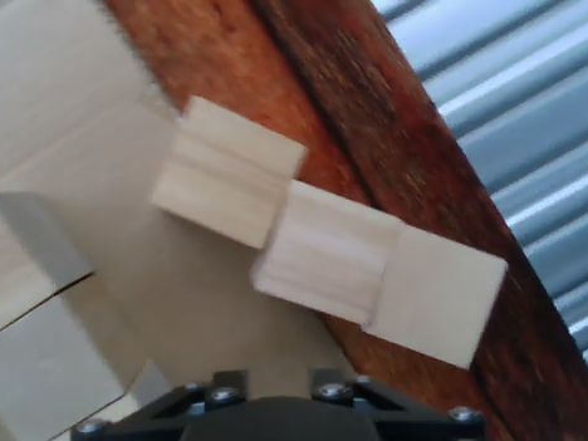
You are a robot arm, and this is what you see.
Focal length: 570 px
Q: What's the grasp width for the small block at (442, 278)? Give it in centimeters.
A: Approximately 5.8cm
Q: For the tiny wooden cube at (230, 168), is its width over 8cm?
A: No
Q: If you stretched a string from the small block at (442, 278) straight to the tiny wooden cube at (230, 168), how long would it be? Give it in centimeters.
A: Approximately 12.2cm
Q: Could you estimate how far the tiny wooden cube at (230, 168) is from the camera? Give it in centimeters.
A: Approximately 27.9cm
